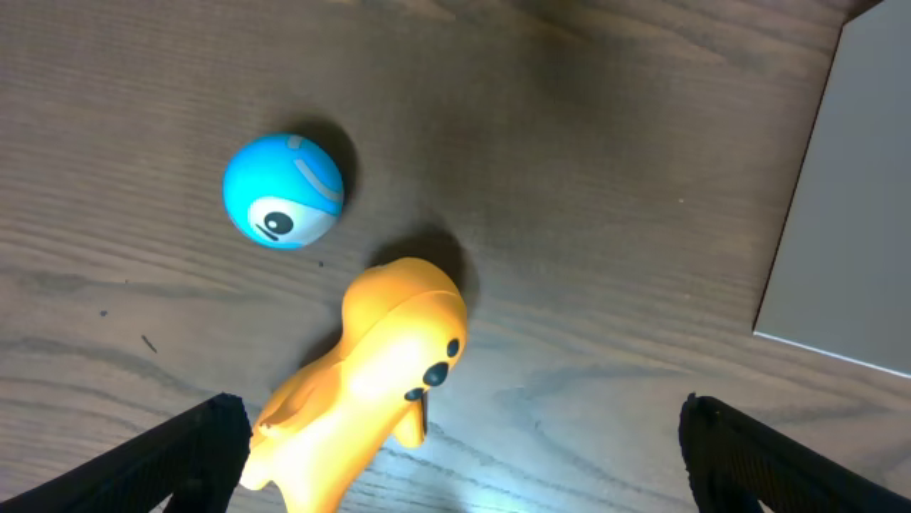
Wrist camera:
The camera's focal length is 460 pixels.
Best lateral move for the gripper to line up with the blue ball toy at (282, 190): left.
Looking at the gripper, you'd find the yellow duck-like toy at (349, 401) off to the left in this shot.
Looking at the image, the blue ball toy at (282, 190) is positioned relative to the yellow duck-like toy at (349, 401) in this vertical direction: up.
